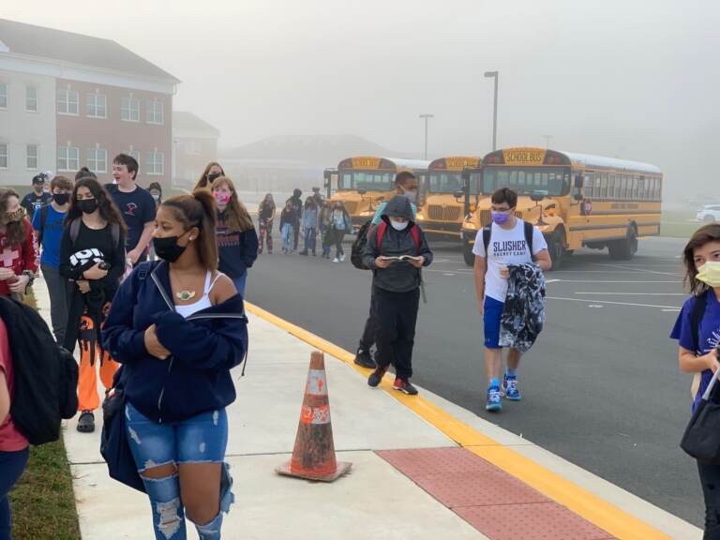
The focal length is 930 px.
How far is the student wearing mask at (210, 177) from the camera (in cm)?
764.1
